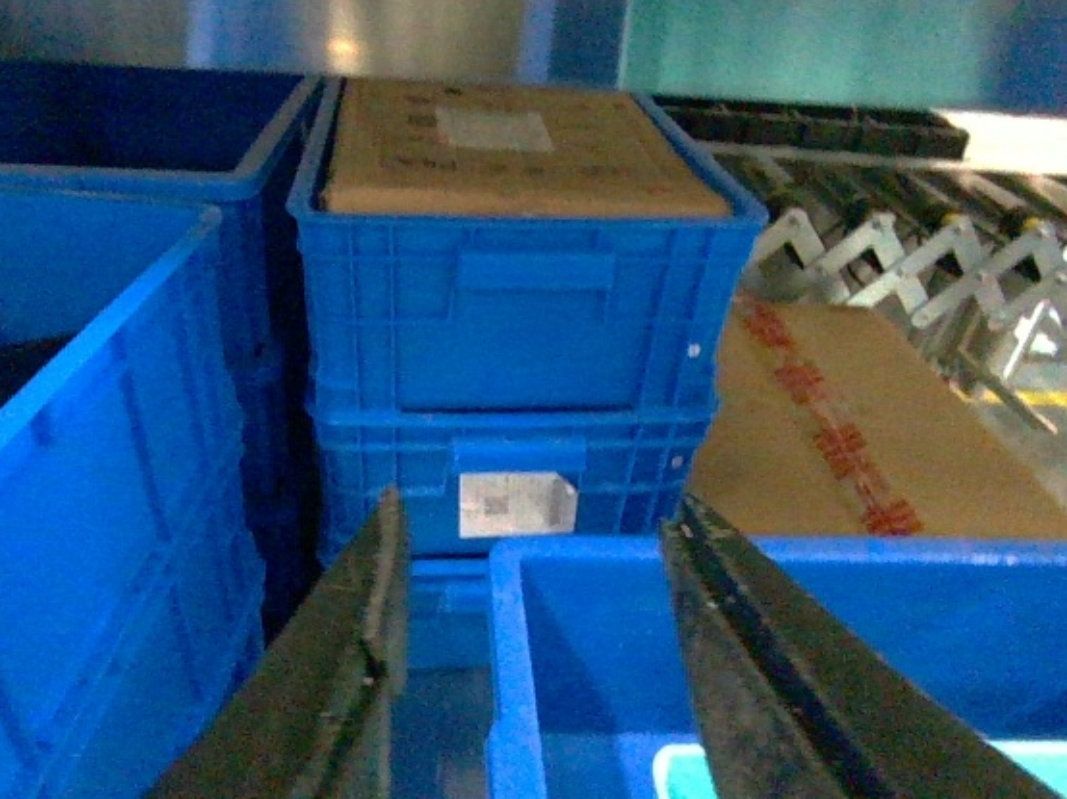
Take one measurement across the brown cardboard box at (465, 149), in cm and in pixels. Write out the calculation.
Actual span ≈ 27.8 cm
Endpoints: (335, 146), (678, 156)
Apparent span = √((678 − 335)² + (156 − 146)²) = 343 px
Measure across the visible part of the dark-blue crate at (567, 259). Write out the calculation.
Actual span ≈ 30.1 cm
Endpoints: (300, 245), (741, 269)
Apparent span = √((741 − 300)² + (269 − 245)²) = 442 px
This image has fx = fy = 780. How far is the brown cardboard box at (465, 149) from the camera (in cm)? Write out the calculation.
Distance from the camera = focal length × actual span / apparent span = 780 × 27.8 / 343 = 63.2 cm
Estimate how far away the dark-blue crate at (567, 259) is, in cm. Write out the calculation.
Distance from the camera = focal length × actual span / apparent span = 780 × 30.1 / 442 = 53.1 cm
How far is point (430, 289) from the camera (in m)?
0.53
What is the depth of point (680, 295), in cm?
54.9
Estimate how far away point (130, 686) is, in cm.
41.9
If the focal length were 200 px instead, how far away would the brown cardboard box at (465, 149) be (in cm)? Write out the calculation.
Distance from the camera = focal length × actual span / apparent span = 200 × 27.8 / 343 = 16.2 cm
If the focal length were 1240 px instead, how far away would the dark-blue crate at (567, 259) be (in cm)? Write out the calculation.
Distance from the camera = focal length × actual span / apparent span = 1240 × 30.1 / 442 = 84.4 cm
